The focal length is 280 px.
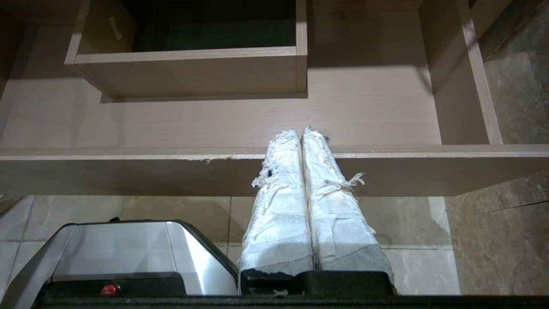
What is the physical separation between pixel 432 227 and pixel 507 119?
0.31m

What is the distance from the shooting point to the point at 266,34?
65.8cm

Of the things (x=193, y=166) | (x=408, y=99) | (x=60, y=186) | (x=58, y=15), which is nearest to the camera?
(x=193, y=166)

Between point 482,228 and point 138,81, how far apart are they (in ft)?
2.48

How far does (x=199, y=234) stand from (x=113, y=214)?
38.8 cm

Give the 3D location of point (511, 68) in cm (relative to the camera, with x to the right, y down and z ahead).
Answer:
(42.6, -15.8, 49.1)

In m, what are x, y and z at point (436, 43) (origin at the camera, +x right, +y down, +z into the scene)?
(0.307, -0.213, 0.519)

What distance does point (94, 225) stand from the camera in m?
0.51

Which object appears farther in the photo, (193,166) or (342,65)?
(342,65)

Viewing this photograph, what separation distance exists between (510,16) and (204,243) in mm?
694

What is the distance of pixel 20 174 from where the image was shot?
390 mm

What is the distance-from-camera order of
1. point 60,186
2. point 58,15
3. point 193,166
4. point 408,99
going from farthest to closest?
point 58,15 → point 408,99 → point 60,186 → point 193,166

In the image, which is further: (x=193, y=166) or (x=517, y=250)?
(x=517, y=250)

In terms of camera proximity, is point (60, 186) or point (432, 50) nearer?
point (60, 186)

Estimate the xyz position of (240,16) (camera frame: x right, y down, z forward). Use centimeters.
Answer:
(-8.4, -34.2, 67.7)

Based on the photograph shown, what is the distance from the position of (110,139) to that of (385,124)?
1.790ft

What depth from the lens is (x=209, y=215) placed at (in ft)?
2.45

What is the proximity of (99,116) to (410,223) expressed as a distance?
762 millimetres

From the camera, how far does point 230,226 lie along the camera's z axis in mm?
733

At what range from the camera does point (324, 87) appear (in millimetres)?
556

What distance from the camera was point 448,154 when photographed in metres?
0.29

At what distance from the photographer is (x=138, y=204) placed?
770 mm

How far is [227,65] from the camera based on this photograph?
1.566 feet
